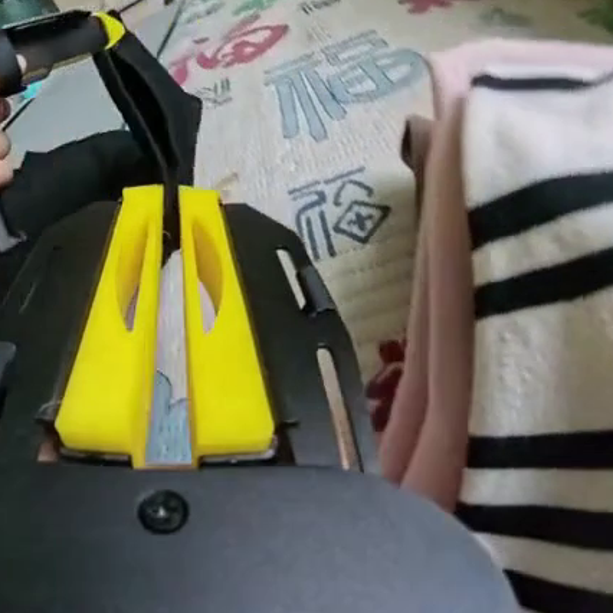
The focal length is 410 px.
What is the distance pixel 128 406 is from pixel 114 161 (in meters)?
0.343

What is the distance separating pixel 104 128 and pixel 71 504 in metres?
0.486

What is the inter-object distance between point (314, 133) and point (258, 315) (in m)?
0.229

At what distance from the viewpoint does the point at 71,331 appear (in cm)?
6.8

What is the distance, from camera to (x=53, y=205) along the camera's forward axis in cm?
31.6

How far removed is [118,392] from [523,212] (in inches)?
3.90

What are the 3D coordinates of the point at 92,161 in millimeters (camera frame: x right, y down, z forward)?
(-209, -140, 344)

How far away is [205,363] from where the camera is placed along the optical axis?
74mm

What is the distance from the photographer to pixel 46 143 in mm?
462

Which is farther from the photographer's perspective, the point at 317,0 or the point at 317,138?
the point at 317,0

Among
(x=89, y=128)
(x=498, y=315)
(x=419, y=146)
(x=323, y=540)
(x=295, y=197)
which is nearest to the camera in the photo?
(x=323, y=540)

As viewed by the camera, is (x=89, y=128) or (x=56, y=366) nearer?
(x=56, y=366)

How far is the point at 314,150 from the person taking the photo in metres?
0.264

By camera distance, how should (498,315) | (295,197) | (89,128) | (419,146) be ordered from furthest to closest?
(89,128), (295,197), (419,146), (498,315)

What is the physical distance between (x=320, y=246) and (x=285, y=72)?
0.225 m

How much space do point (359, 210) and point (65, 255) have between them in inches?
6.75

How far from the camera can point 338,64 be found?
324 millimetres

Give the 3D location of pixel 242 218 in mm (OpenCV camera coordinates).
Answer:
(-16, -23, 102)

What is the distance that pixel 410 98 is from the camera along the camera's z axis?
0.870ft

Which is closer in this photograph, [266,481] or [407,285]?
[266,481]

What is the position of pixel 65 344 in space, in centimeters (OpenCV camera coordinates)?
(-4.3, 0.9, 6.7)

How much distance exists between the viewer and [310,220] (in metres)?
0.230

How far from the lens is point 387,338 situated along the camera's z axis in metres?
0.182
